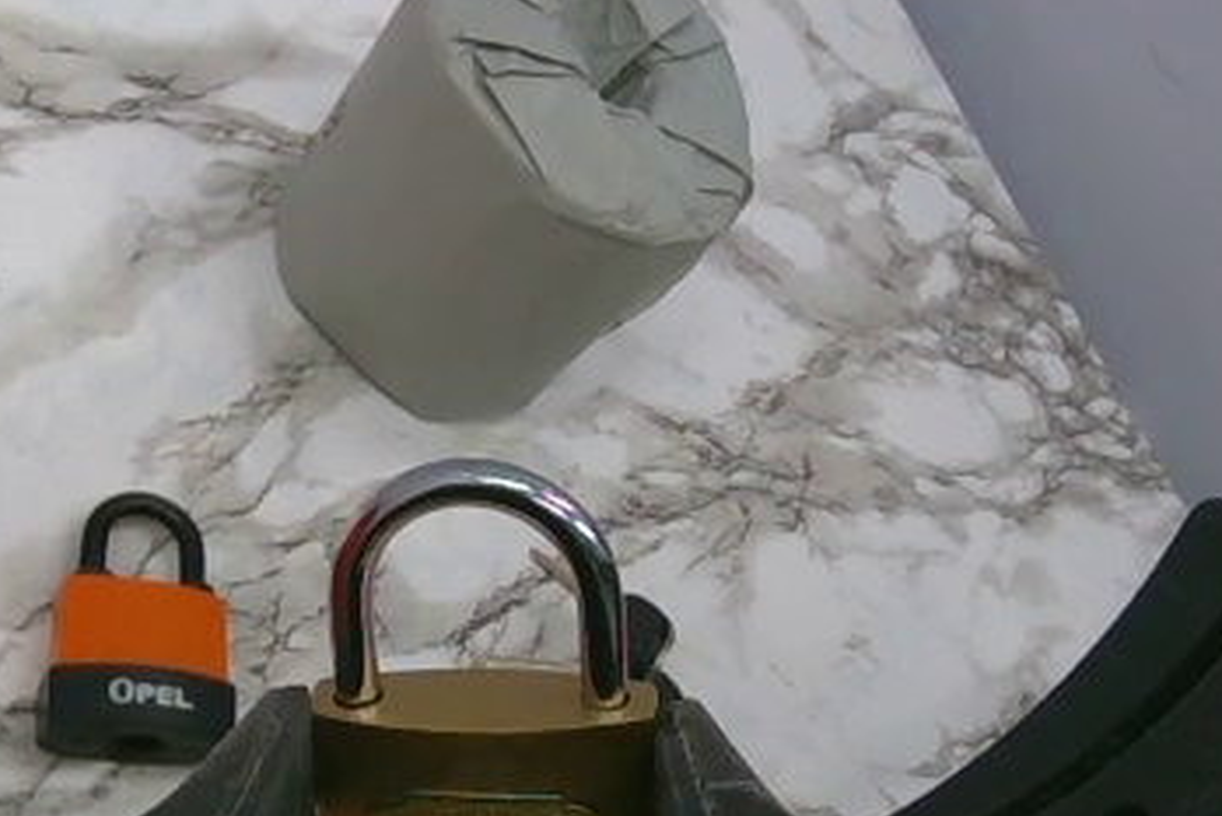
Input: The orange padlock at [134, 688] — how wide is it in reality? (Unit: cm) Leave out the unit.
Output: 4.1
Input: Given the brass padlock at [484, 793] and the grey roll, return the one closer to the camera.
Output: brass padlock
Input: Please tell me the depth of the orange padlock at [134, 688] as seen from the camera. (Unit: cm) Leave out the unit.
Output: 32.6
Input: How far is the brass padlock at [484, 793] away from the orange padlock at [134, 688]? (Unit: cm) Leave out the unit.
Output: 20.7
